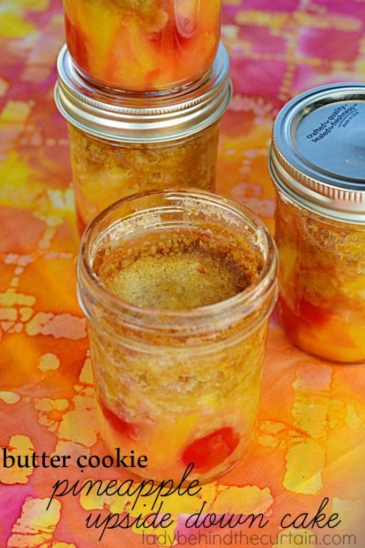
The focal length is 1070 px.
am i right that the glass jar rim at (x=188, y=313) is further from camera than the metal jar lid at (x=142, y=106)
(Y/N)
N
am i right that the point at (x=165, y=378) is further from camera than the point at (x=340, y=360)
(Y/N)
N
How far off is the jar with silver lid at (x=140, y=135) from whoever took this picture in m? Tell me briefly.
Maybe 0.435 metres.
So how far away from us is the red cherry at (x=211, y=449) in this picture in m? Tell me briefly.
0.401 metres, roughly.
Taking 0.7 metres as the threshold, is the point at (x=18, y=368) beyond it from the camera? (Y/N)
N
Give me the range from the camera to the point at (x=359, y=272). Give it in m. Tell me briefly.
Somewhere near 0.420 metres.
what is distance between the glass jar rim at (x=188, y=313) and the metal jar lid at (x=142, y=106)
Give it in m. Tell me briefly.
About 0.107 metres apart.
